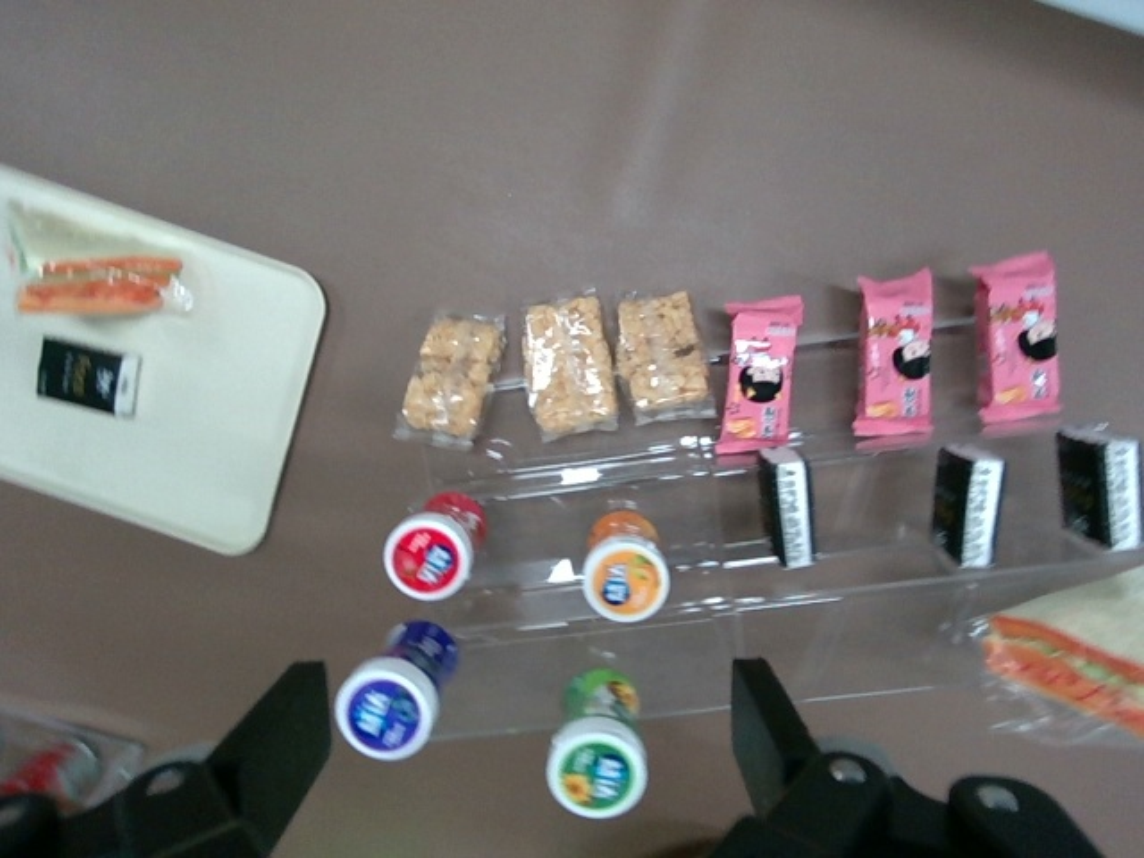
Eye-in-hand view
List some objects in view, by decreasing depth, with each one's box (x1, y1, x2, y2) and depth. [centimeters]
1. white tray: [0, 166, 325, 554], 61.8 cm
2. clear plastic display stand: [409, 318, 1139, 738], 60.9 cm
3. black small box: [38, 338, 139, 416], 58.3 cm
4. wrapped grain bar: [522, 293, 618, 442], 55.6 cm
5. wrapped grain bar: [395, 315, 504, 449], 55.2 cm
6. wrapped grain bar: [617, 291, 715, 424], 54.4 cm
7. pink snack packet: [715, 295, 803, 454], 52.0 cm
8. pink snack packet: [853, 268, 933, 436], 51.1 cm
9. pink snack packet: [971, 252, 1060, 424], 50.6 cm
10. black small box: [758, 447, 815, 568], 45.4 cm
11. black small box: [931, 445, 1005, 568], 45.1 cm
12. black small box: [1056, 427, 1140, 551], 45.0 cm
13. white bottle red cap: [384, 511, 474, 601], 44.4 cm
14. white bottle green cap: [547, 717, 647, 819], 39.2 cm
15. wrapped sandwich: [983, 567, 1144, 736], 38.9 cm

